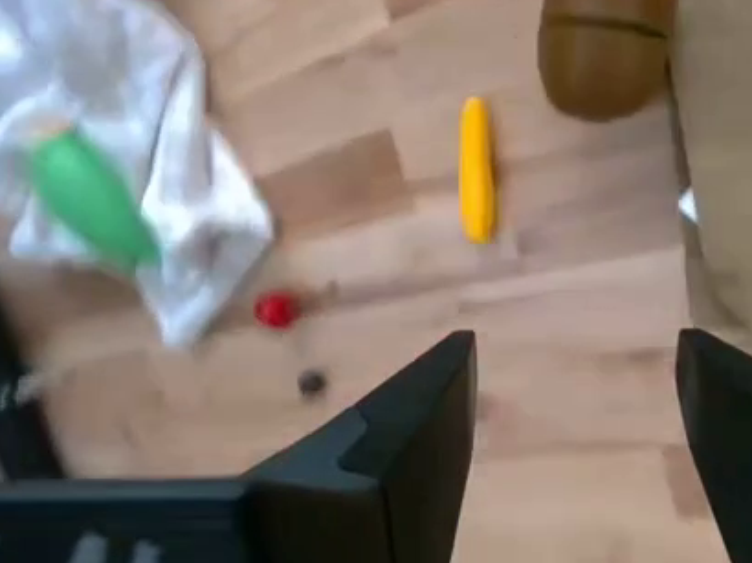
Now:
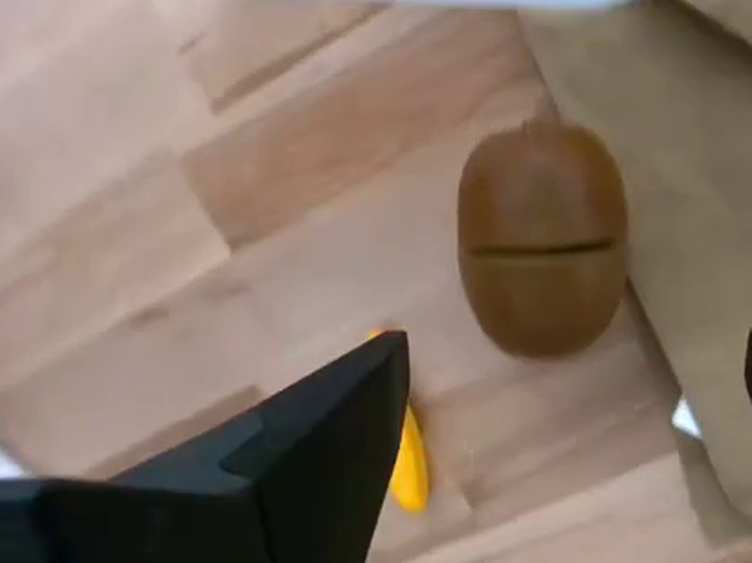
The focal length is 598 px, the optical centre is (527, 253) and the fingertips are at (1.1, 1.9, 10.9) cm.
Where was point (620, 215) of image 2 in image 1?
[666, 11]
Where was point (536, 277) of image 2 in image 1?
[590, 40]
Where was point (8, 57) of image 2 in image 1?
out of view
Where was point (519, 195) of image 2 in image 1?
out of view
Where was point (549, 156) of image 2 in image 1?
out of view
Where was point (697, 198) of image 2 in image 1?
[740, 23]
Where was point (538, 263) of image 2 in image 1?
[594, 31]
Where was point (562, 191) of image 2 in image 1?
out of view
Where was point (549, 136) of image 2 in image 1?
out of view
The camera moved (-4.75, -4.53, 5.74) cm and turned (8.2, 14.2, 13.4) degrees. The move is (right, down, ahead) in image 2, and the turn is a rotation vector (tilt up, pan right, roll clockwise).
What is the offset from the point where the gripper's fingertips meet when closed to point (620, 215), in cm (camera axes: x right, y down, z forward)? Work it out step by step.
In image 1: (666, 11)
Lens distortion: small
Corrected for the turn = (666, 11) rotated by (-8.2, -14.2, -13.4) degrees = (467, 101)
Shift in x = 467 − 620 = -153 px
Pixels from centre = 467 − 527 = -60 px
Depth = (focal length × move right − pixels from centre × move ahead) / shift = (598 × (-4.75) − (-60) × 5.74) / (-153) = (-2840.5 − (-344.4)) / (-153) = -2496.1 / (-153) = 16.3 cm
Right of the camera = (x − centre x) × depth / focal length = (620 − 527) × 16.3 / 598 = 2.5 cm
Down from the camera = (y − centre y) × depth / focal length = (215 − 253) × 16.3 / 598 = -1.0 cm
Offset = (right, down, depth) − fingertips = (2.5, -1.0, 16.3) − (1.1, 1.9, 10.9) = (1.4, -2.9, 5.4) cm
Between the fingers? no
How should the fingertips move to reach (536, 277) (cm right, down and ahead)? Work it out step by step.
In image 1: (590, 40)
Lens distortion: small
Corrected for the turn = (590, 40) rotated by (-8.2, -14.2, -13.4) degrees = (402, 138)
Shift in y = 138 − 277 = -139 px
Pixels from centre = 138 − 253 = -115 px
Depth = (focal length × move down − pixels from centre × move ahead) / shift = (598 × (-4.53) − (-115) × 5.74) / (-139) = (-2708.94 − (-660.1)) / (-139) = -2048.84 / (-139) = 14.7 cm
Right of the camera = (x − centre x) × depth / focal length = (536 − 527) × 14.7 / 598 = 0.2 cm
Down from the camera = (y − centre y) × depth / focal length = (277 − 253) × 14.7 / 598 = 0.6 cm
Offset = (right, down, depth) − fingertips = (0.2, 0.6, 14.7) − (1.1, 1.9, 10.9) = (-0.9, -1.3, 3.8) cm
Between the fingers? no
